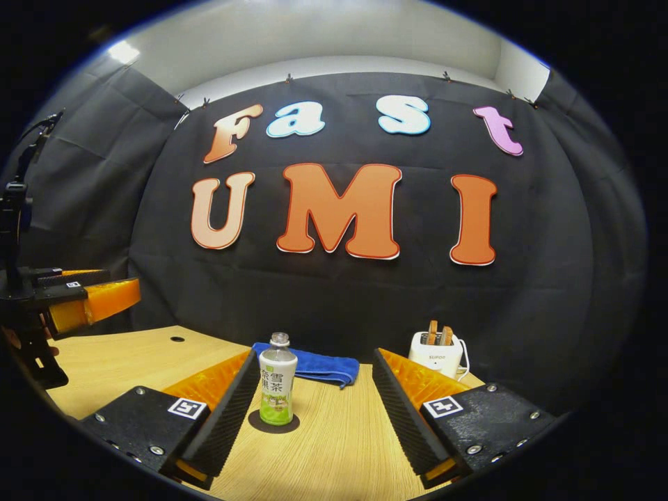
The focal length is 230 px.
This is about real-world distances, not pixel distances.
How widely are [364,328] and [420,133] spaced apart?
689 millimetres

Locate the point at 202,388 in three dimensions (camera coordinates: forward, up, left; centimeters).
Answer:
(7.6, -7.9, 6.4)

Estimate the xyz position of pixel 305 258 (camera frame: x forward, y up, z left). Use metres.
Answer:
(0.593, -0.024, 0.075)

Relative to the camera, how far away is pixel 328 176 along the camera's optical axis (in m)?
0.615

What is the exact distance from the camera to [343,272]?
0.570 metres

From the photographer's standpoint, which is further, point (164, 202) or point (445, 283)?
point (164, 202)

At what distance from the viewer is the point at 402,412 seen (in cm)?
7.2

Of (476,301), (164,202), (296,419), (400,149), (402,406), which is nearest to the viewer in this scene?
(402,406)

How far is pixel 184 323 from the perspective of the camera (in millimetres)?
666

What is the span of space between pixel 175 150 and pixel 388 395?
130.7cm

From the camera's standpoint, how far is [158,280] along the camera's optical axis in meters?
0.693

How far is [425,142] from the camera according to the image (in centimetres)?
58.2

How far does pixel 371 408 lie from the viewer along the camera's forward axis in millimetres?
331

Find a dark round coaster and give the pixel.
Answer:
[261, 424]

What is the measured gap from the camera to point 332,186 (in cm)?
60.2

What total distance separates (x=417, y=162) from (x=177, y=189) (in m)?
0.928

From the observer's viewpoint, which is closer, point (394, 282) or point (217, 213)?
point (394, 282)

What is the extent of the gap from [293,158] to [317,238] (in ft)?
1.047
